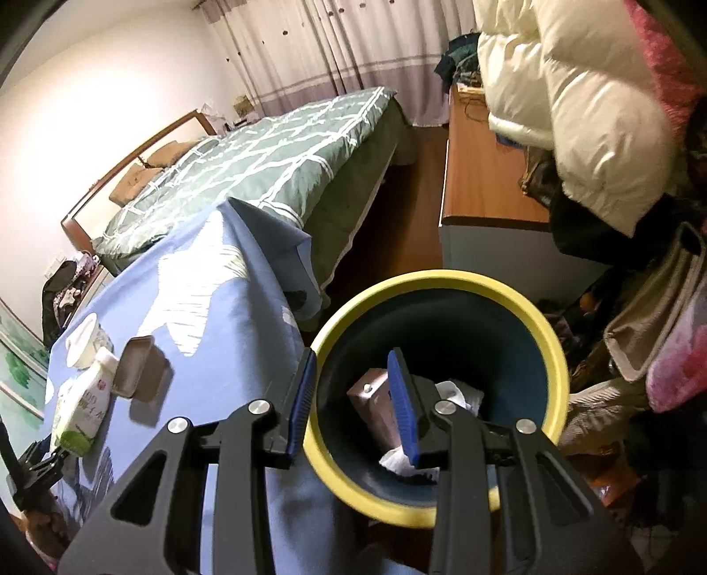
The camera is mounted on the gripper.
The estimated depth of the yellow-rimmed bin at 553,354 from the camera is 17.2 cm.
In this image, the depth of the pink carton at 376,407 is roughly 26.2 cm.
Out of the spot at pixel 471,145 and the wooden cabinet at 482,177, closest to the camera is the wooden cabinet at 482,177.
The camera is separated from the spot at pixel 302,82 by 228.9 cm.
